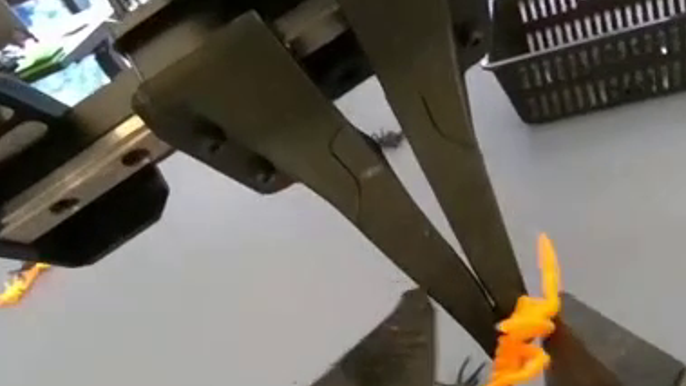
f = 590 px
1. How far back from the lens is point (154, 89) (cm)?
10.9cm
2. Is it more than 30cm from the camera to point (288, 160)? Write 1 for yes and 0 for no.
0
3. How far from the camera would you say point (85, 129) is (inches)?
5.1in
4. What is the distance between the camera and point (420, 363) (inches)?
3.0in
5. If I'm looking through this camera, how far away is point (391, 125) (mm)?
439mm
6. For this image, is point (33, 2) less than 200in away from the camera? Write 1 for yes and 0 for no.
1
